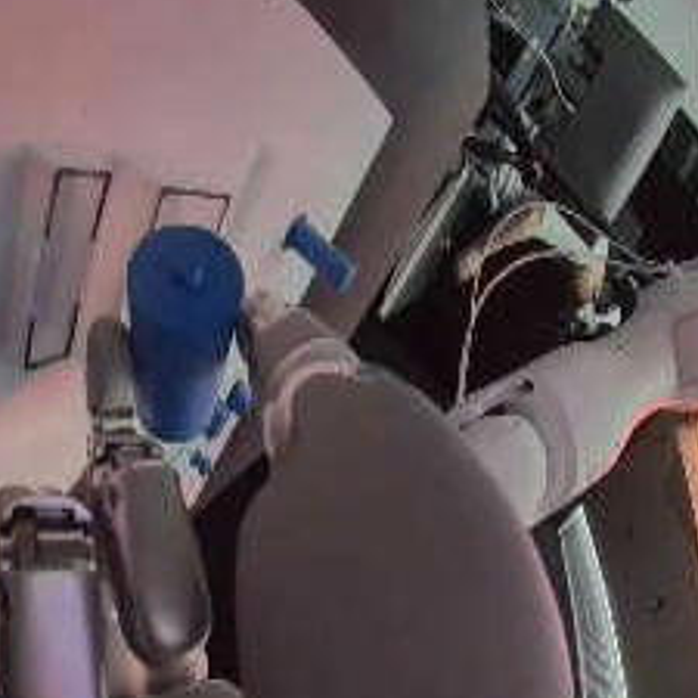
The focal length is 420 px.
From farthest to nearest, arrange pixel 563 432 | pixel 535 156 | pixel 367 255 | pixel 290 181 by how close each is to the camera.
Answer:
pixel 535 156 > pixel 367 255 > pixel 563 432 > pixel 290 181

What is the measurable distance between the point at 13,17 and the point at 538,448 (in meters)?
0.392

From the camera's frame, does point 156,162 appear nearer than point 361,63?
Yes

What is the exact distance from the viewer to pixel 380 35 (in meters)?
0.234

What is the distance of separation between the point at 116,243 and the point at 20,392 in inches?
2.33

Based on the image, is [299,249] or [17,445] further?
[299,249]

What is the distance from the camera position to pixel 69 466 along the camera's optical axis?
6.63 inches

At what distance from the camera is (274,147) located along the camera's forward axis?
19.3 centimetres

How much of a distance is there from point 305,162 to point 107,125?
0.138 meters

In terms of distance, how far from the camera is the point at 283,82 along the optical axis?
0.173 meters

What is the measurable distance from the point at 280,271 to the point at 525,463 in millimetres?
233

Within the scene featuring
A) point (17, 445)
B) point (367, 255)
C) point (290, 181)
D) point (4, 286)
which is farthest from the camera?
point (367, 255)

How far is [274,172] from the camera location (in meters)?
0.206

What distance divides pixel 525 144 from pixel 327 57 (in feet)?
2.507

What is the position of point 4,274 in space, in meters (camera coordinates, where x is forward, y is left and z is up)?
(0.091, 0.095, 0.022)

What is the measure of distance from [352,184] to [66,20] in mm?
254

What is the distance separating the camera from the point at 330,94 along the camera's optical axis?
21.6 cm

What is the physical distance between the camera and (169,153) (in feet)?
0.436

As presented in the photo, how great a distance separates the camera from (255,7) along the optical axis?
0.440 feet

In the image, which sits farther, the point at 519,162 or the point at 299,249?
the point at 519,162

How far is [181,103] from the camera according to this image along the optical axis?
0.415 feet

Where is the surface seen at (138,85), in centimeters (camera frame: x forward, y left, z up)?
(10.6, 5.6, 6.6)

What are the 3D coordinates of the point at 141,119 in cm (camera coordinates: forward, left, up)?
(11.4, 5.9, 6.0)
